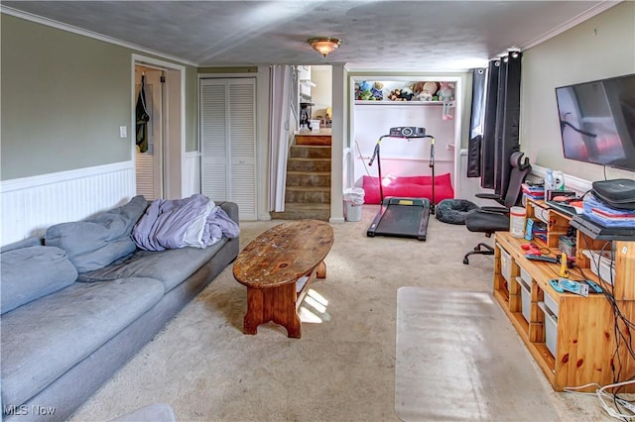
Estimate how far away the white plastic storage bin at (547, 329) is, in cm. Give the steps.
Edge pixels: (545, 305), (554, 358)
Real size ≈ 28.7 cm
Apparent size = sqrt((554 - 545)^2 + (358 - 305)^2) = 54 px
Focal length ≈ 470 px
Distance from the camera = focal length * real size / apparent size = 470 * 28.7 / 54 = 249.8 cm
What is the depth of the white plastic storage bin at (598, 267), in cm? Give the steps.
Edge pixels: (595, 250), (611, 285)
Real size ≈ 19.4 cm
Apparent size = sqrt((611 - 595)^2 + (285 - 250)^2) = 38 px
Distance from the camera = focal length * real size / apparent size = 470 * 19.4 / 38 = 239.9 cm
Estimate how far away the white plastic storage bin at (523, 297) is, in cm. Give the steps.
Edge pixels: (522, 280), (528, 322)
Real size ≈ 26.2 cm
Apparent size = sqrt((528 - 522)^2 + (322 - 280)^2) = 42 px
Distance from the camera = focal length * real size / apparent size = 470 * 26.2 / 42 = 293.2 cm
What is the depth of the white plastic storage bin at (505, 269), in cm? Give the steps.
Edge pixels: (505, 250), (507, 286)
Real size ≈ 25.7 cm
Apparent size = sqrt((507 - 505)^2 + (286 - 250)^2) = 36 px
Distance from the camera = focal length * real size / apparent size = 470 * 25.7 / 36 = 335.5 cm
